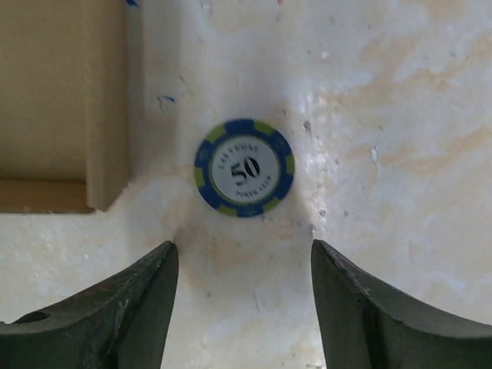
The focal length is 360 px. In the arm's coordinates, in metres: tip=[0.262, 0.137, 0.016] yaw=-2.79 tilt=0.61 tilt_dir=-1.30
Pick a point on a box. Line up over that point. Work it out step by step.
Box: at (15, 146)
Where the gripper would land: (244, 243)
Error right in the image ≈ -0.086 m
Error up in the image ≈ 0.042 m
Image right, in the arm's axes = (cos(yaw), sin(yaw)) = (cos(-2.79), sin(-2.79)) = (-0.939, -0.344)
Image up, in the arm's axes = (-sin(yaw), cos(yaw)) = (0.344, -0.939)
Move = error right × image right + error up × image up = -0.086 × (-0.939, -0.344) + 0.042 × (0.344, -0.939) = (0.095, -0.010) m
Target = tip + move = (0.262, 0.137) + (0.095, -0.010) = (0.357, 0.127) m
Length of the move = √(0.095² + (-0.010)²) = 0.096 m
Lined up to begin with (within 0.02 m)? 0.096 ≥ 0.02, so no
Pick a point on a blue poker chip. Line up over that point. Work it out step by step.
Blue poker chip: at (245, 162)
Where the gripper would land: (244, 243)
Error right in the image ≈ 0.000 m
Error up in the image ≈ 0.035 m
Image right, in the arm's axes = (cos(yaw), sin(yaw)) = (cos(-2.79), sin(-2.79)) = (-0.939, -0.344)
Image up, in the arm's axes = (-sin(yaw), cos(yaw)) = (0.344, -0.939)
Move = error right × image right + error up × image up = 0.000 × (-0.939, -0.344) + 0.035 × (0.344, -0.939) = (0.012, -0.033) m
Target = tip + move = (0.262, 0.137) + (0.012, -0.033) = (0.274, 0.104) m
Length of the move = √(0.012² + (-0.033)²) = 0.035 m
Lined up to begin with (within 0.02 m)? 0.035 ≥ 0.02, so no
